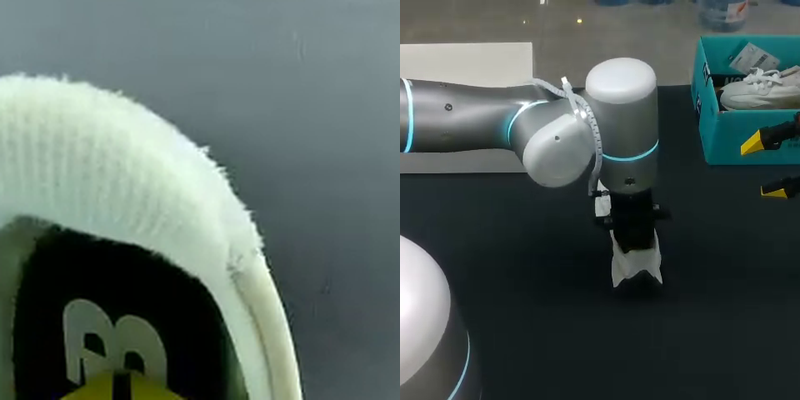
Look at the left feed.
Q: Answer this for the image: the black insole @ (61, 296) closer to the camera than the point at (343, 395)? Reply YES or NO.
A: YES
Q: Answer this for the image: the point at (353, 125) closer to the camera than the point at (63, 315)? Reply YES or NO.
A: NO
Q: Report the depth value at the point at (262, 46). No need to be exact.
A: 0.16 m
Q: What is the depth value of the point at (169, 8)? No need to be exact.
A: 0.16 m
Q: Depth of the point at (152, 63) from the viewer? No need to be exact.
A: 0.15 m
